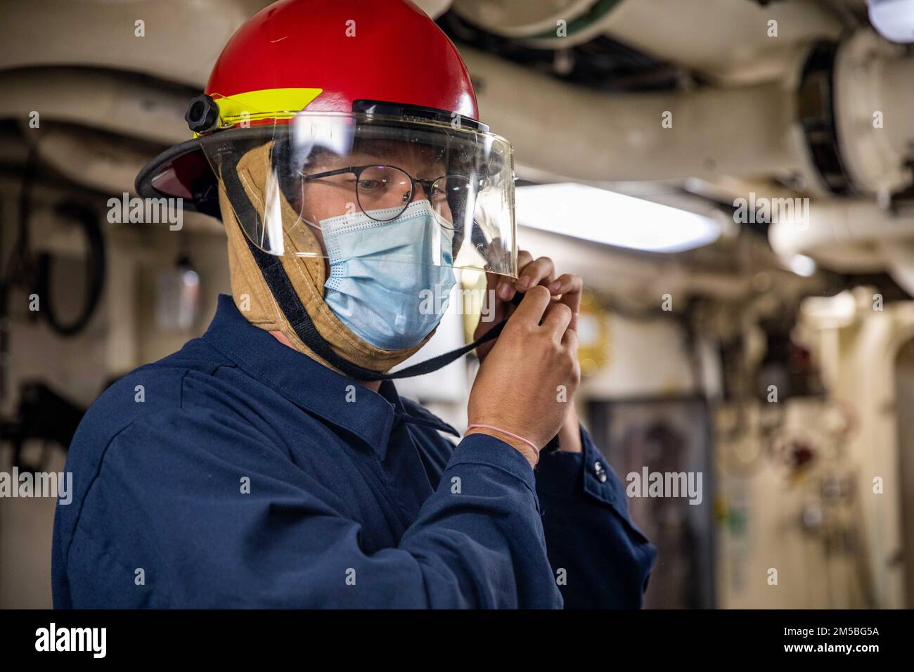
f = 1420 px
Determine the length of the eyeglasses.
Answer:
approx. 134 mm
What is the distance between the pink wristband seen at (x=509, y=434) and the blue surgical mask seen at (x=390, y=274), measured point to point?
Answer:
approx. 162 mm
